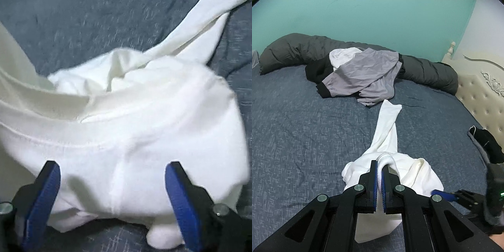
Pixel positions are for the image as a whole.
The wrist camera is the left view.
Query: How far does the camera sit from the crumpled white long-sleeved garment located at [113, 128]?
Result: I'd say 157 mm.
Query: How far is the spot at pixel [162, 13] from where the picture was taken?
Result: That's 370 mm.
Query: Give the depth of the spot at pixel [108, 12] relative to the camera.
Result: Looks like 421 mm.
